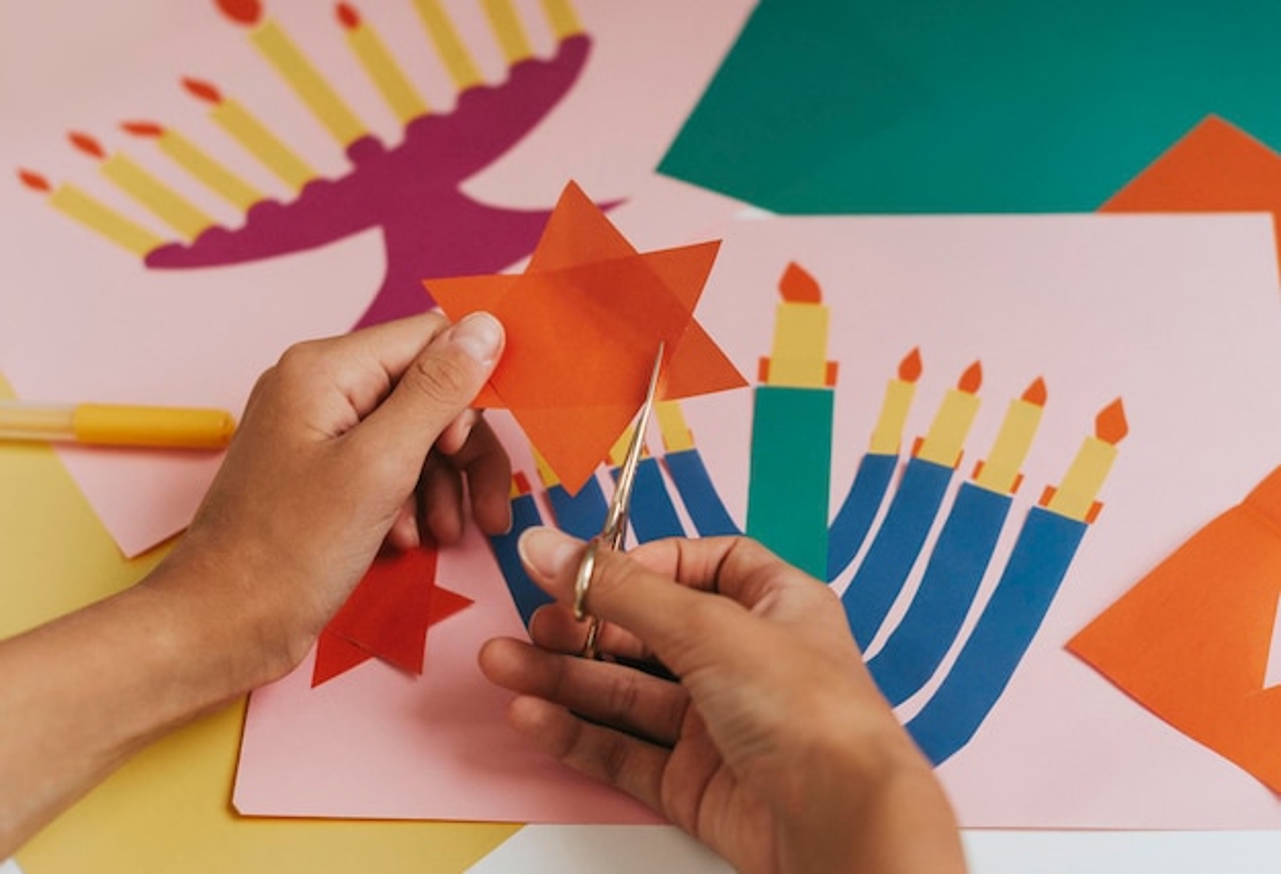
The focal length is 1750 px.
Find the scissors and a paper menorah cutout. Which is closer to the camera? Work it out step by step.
Scissors: pixel (614, 516), depth ≈ 52.6 cm
Paper menorah cutout: pixel (860, 510), depth ≈ 58.6 cm
Depths: 52.6 < 58.6
Answer: scissors
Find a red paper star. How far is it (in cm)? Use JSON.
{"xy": [592, 334], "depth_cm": 54.3}
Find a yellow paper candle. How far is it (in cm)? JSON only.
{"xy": [93, 213], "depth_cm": 65.5}
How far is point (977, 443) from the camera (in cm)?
59.5
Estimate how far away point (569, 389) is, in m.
0.543
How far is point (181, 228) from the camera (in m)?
0.652
